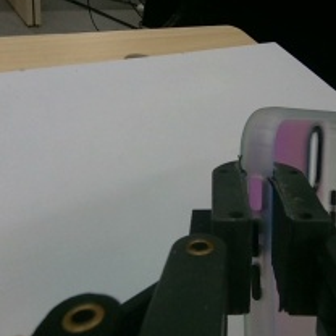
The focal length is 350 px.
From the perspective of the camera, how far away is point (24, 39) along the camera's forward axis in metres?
0.450

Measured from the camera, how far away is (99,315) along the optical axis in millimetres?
60

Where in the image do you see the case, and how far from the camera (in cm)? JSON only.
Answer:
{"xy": [291, 139], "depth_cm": 12.9}

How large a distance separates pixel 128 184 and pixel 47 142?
3.07 inches

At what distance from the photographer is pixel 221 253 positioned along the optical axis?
0.229ft

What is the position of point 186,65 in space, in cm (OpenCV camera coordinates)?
(2.5, -13.3, 45.6)

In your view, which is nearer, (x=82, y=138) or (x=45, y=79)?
(x=82, y=138)

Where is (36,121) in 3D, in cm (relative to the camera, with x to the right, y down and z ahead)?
(-11.4, -4.1, 32.9)

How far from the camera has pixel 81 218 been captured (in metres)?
0.269

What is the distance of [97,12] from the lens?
1.849 m

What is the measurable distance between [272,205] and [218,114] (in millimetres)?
311

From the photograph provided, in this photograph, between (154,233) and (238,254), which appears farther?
(154,233)

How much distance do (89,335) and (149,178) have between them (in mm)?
255

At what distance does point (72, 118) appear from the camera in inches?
13.43

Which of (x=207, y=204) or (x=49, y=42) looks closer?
(x=207, y=204)

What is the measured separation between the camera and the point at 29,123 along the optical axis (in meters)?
0.325

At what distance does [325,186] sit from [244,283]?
0.248 feet

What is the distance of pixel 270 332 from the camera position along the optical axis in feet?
0.343
